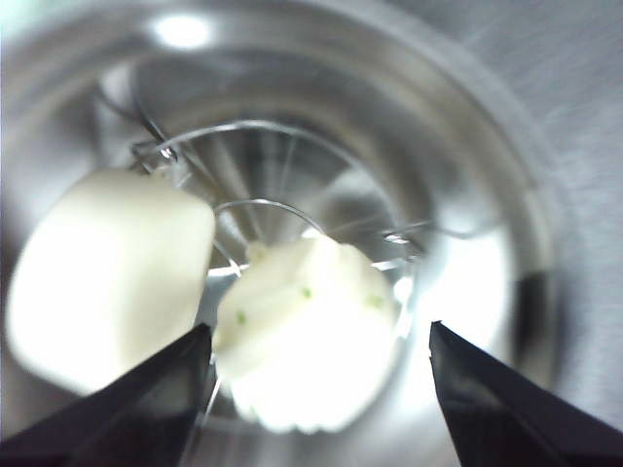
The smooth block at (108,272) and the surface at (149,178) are 32 millimetres apart.
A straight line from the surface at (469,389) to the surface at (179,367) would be 64 millimetres long.
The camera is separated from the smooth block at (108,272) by 105 millimetres.
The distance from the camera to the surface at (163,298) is 114 millimetres.
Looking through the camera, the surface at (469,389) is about 96 millimetres away.
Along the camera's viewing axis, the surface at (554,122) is 219 millimetres out.
